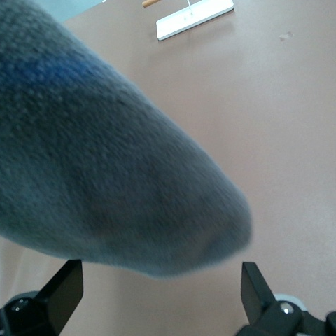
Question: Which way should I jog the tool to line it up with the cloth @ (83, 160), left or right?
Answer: Left.

